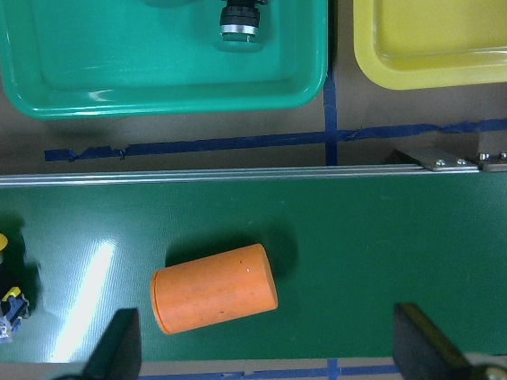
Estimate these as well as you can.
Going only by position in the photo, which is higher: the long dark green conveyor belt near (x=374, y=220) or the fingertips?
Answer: the long dark green conveyor belt near (x=374, y=220)
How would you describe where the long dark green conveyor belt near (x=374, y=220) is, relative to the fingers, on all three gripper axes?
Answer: right: 3.5 inches, up: 0.1 inches, forward: 5.5 inches
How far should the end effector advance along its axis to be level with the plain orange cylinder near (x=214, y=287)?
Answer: 4.6 inches
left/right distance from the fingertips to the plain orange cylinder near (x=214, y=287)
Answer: left: 1.0 inches
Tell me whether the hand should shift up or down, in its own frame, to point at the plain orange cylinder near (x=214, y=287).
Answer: down
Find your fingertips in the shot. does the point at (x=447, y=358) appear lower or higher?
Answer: lower
